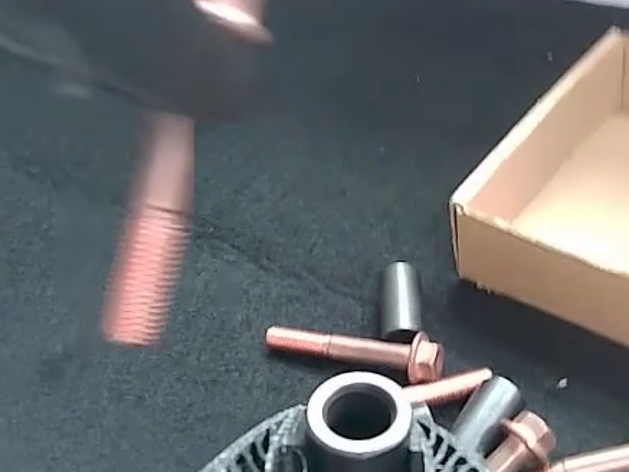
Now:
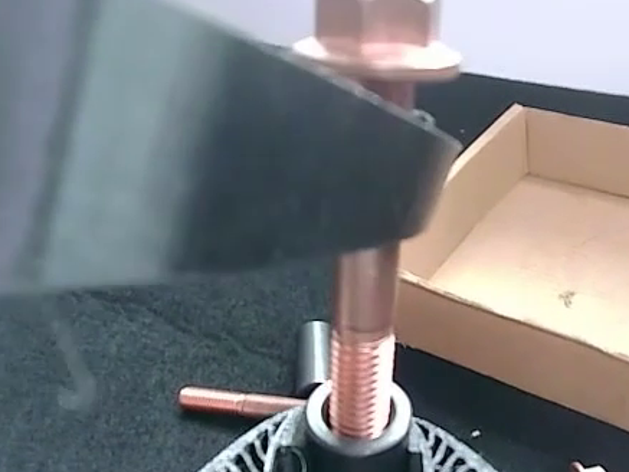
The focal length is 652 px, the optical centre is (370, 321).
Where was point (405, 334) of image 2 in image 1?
[488, 278]
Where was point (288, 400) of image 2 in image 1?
[372, 343]
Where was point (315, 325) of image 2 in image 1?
[399, 268]
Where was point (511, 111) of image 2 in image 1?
[608, 35]
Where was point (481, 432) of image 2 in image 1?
[568, 382]
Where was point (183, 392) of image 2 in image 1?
[270, 331]
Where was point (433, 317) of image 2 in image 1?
[523, 264]
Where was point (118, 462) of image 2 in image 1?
[211, 398]
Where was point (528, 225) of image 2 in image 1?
[621, 163]
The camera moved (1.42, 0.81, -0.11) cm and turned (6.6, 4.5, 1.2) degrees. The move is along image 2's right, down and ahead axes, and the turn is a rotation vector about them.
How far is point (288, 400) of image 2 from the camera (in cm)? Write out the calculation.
Same point in image 1: (372, 343)
Lens distortion: small
Corrected for the turn = (372, 343) rotated by (-6.6, -4.5, -1.2) degrees = (322, 420)
Shift in x = 322 - 288 = 34 px
Pixels from centre = 322 - 370 = -48 px
Depth = (focal length · move right - pixels from centre · move ahead) / shift = (652 · 1.42 - (-48) · (-0.11)) / 34 = (925.84 - 5.28) / 34 = 920.56 / 34 = 27.1 cm
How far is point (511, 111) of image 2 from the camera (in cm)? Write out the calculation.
Same point in image 1: (608, 35)
Lens distortion: small
Corrected for the turn = (608, 35) rotated by (-6.6, -4.5, -1.2) degrees = (538, 122)
Shift in x = 538 - 511 = 27 px
Pixels from centre = 538 - 370 = 168 px
Depth = (focal length · move right - pixels from centre · move ahead) / shift = (652 · 1.42 - 168 · (-0.11)) / 27 = (925.84 - (-18.48)) / 27 = 944.32 / 27 = 35.0 cm
